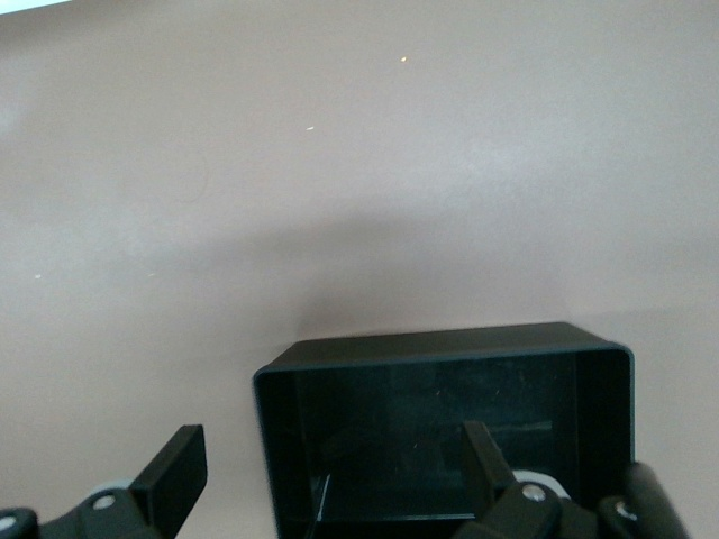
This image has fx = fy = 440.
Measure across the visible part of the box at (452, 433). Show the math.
Real size ≈ 32.5 cm
Edges: (264, 447), (631, 421)
Apparent size = √((631 - 264)² + (447 - 421)²) = 368 px
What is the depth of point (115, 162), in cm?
47.4
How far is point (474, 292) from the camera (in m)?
0.455
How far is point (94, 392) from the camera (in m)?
0.523
